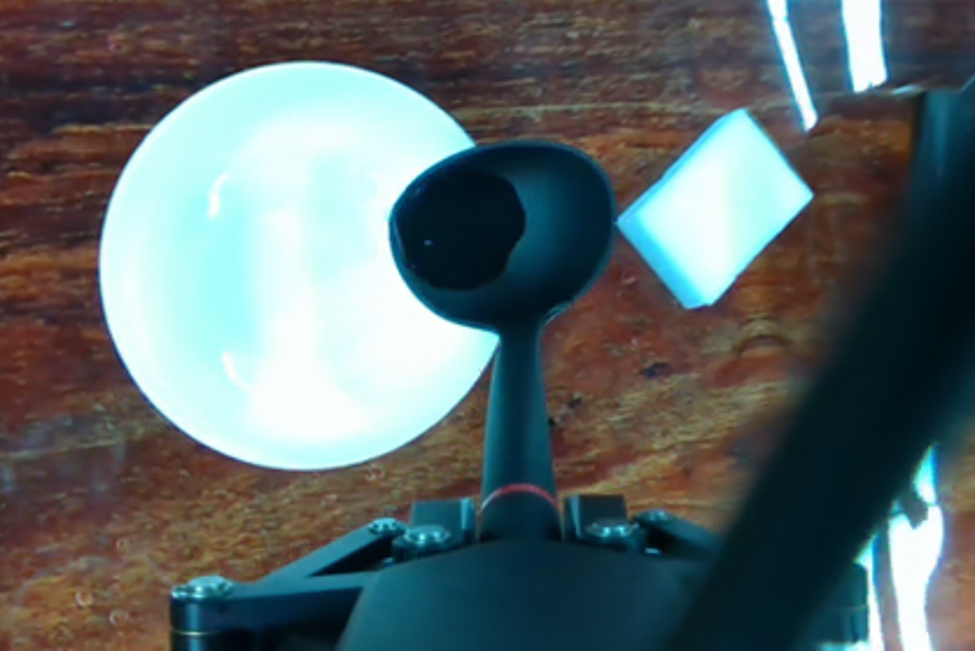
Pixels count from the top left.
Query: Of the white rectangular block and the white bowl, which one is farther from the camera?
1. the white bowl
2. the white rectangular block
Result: 2
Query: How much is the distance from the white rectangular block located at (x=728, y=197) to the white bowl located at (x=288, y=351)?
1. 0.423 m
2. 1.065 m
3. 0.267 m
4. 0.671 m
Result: 3
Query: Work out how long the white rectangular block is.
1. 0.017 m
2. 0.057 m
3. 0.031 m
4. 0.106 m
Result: 4
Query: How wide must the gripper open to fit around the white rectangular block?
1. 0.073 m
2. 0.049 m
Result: 1
